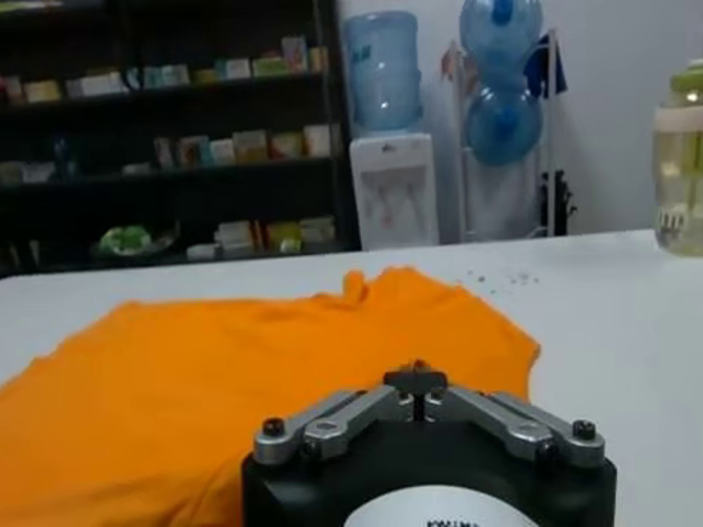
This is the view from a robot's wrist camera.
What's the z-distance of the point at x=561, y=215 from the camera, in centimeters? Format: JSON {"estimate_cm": 191.8}
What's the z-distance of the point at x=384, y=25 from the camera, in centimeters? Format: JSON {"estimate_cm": 161.1}
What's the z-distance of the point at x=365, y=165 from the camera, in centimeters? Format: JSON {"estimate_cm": 169.8}
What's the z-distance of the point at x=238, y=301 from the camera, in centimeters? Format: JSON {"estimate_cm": 64.2}
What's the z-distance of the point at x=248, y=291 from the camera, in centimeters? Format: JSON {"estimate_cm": 69.4}
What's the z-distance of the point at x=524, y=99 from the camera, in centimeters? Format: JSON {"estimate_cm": 155.3}
